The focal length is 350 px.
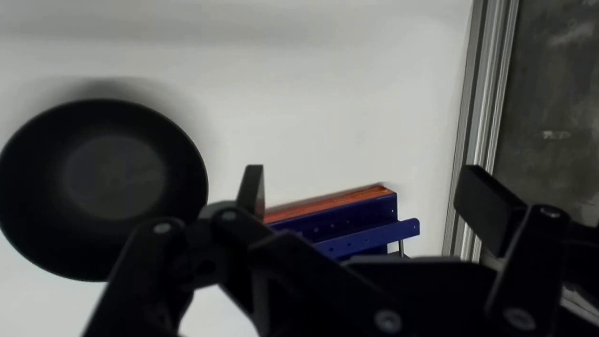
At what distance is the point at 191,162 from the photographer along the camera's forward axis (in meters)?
0.373

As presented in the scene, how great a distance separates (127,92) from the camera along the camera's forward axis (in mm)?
382

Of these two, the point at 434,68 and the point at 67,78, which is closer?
the point at 67,78

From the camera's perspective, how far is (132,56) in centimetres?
37.9

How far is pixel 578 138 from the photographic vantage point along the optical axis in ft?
1.319

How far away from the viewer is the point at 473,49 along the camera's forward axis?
0.487 meters

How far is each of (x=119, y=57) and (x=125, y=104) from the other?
7.4 centimetres

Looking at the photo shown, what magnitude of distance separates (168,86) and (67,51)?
100mm

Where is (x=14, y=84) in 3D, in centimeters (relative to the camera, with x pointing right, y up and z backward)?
(-28.4, 8.4, -35.2)

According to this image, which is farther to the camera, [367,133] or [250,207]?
[367,133]

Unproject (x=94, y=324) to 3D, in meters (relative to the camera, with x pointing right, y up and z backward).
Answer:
(-0.042, -0.032, -0.072)

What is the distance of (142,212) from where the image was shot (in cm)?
39.2

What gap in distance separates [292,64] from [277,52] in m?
0.023

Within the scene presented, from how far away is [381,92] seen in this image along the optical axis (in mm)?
465

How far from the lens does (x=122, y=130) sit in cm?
37.1

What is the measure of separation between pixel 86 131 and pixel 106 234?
111 millimetres

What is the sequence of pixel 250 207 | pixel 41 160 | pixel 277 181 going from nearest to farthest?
pixel 250 207
pixel 41 160
pixel 277 181

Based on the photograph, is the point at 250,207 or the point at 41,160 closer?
the point at 250,207

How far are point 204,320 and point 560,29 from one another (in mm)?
562

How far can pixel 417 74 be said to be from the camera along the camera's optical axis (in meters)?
0.477

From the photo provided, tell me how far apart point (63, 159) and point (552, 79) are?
56.1 cm

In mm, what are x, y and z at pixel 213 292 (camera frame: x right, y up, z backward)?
(-108, -156, -441)

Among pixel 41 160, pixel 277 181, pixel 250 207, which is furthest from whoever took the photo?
pixel 277 181
